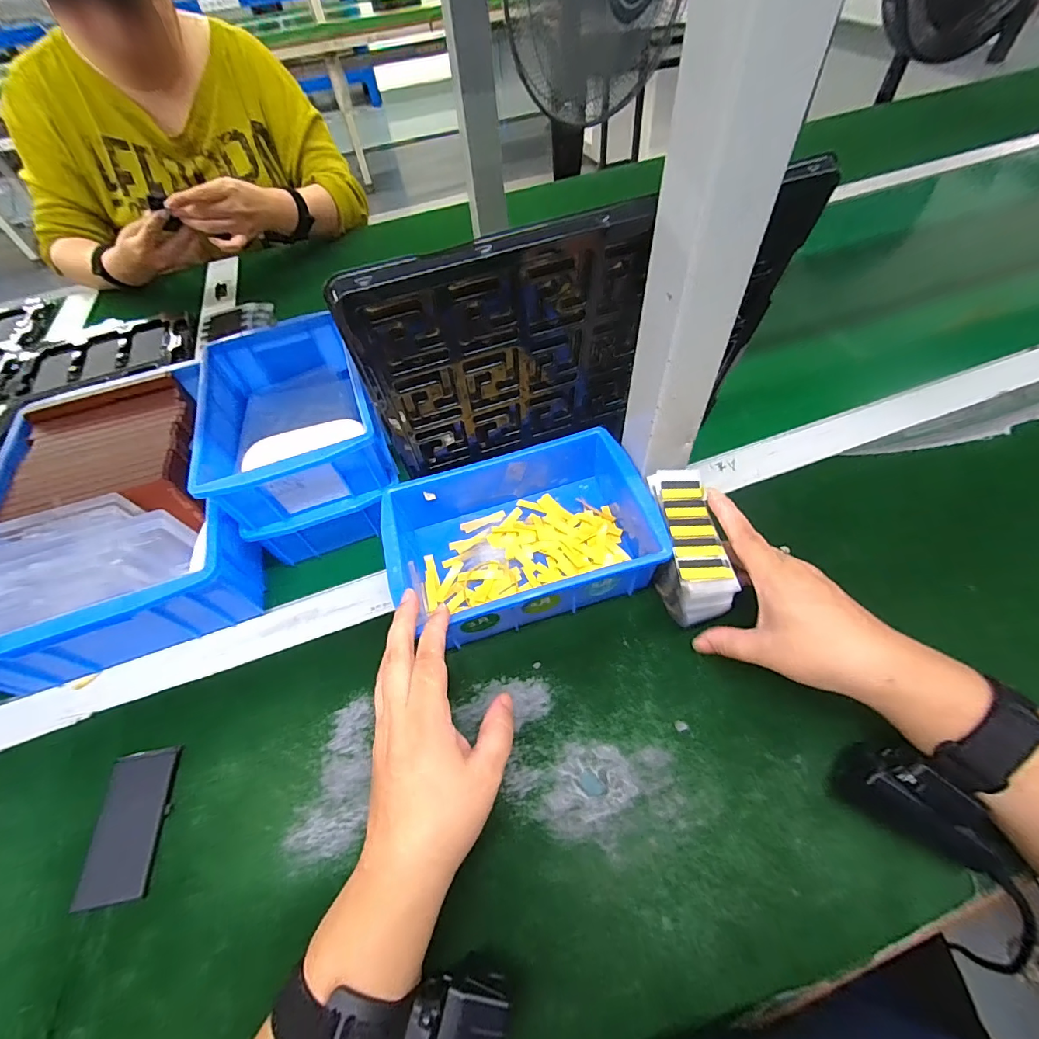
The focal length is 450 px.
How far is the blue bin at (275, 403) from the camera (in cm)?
40.3
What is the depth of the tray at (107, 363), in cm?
62.0
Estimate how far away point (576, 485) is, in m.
0.340
